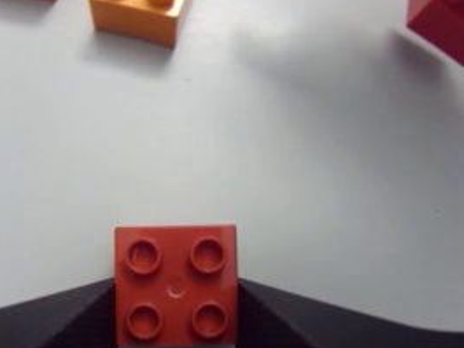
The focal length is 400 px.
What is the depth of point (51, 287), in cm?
11.6
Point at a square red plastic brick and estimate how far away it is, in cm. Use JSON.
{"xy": [175, 261], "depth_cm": 9.5}
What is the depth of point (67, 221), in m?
0.121
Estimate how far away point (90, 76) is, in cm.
13.3
